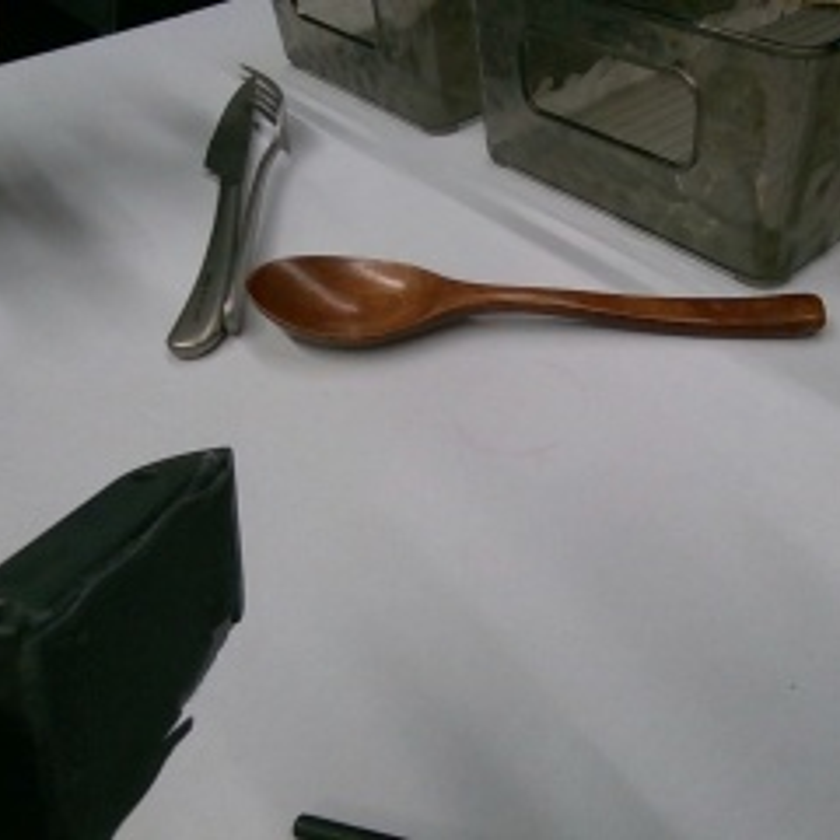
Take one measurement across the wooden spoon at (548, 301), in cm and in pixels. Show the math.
Physical size: about 17.6 cm
Endpoints: (257, 301), (820, 301)
Size in pixels = 820 - 257 = 563 px
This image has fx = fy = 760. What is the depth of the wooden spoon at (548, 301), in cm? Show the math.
Depth = focal length * physical size / size in pixels = 760 * 17.6 / 563 = 23.8 cm
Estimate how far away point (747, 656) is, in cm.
16.2
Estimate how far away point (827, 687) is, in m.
0.156
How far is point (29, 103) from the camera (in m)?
0.426
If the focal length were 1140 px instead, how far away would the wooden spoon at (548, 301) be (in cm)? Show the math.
Depth = focal length * physical size / size in pixels = 1140 * 17.6 / 563 = 35.6 cm
